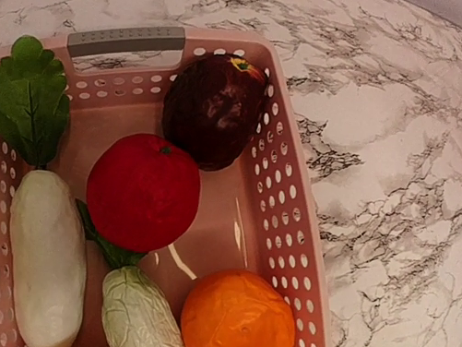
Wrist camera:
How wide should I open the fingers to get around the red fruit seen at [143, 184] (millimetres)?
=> 71 millimetres.
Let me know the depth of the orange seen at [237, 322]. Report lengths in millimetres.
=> 185 millimetres.
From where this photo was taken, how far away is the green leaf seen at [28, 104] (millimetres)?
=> 183 millimetres.
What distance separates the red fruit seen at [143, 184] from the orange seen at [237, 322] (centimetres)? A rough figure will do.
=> 10 centimetres.
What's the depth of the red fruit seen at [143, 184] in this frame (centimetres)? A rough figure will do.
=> 17 centimetres.
